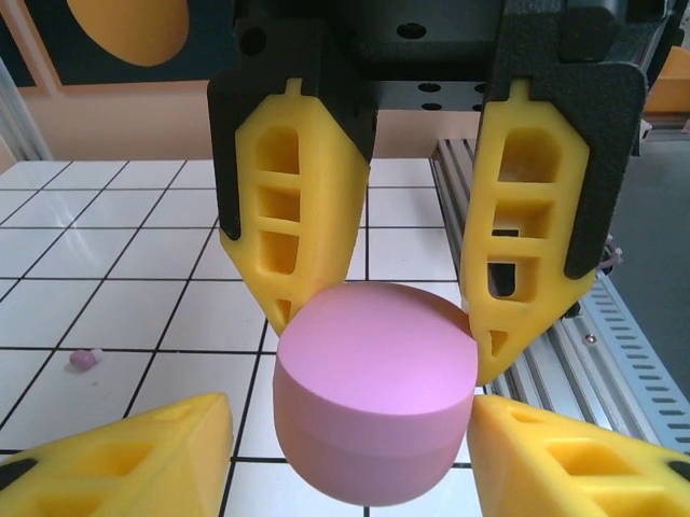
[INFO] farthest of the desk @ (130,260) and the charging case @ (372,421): The desk
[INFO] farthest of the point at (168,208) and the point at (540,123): The point at (168,208)
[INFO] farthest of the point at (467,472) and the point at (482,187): The point at (467,472)
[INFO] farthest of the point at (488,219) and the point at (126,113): The point at (126,113)
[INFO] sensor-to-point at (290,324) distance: 9.3 cm
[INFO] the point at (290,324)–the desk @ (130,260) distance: 48.1 cm
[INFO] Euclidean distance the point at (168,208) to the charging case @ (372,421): 59.0 cm
